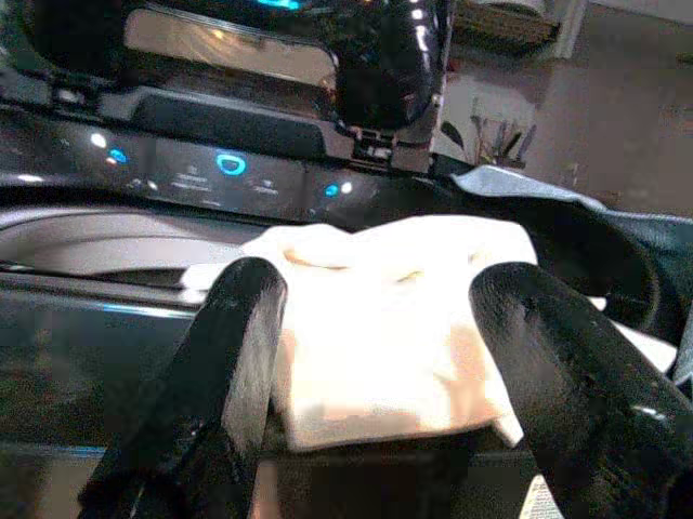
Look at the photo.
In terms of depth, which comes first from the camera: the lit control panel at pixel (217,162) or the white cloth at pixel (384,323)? the white cloth
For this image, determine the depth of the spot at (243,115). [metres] approximately 0.478 metres
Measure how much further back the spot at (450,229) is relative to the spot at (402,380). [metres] approximately 0.041 metres
